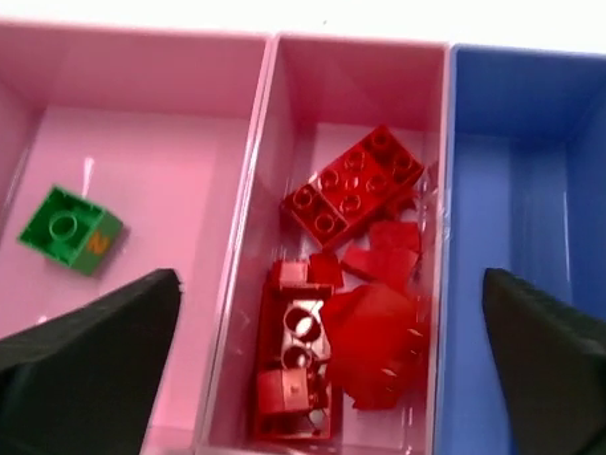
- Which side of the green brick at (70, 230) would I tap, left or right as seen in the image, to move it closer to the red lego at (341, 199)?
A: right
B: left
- B
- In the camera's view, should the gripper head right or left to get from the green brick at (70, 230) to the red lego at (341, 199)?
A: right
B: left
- A
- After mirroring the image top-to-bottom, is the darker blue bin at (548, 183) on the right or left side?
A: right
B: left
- A
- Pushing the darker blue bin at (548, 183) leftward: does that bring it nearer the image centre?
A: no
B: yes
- B
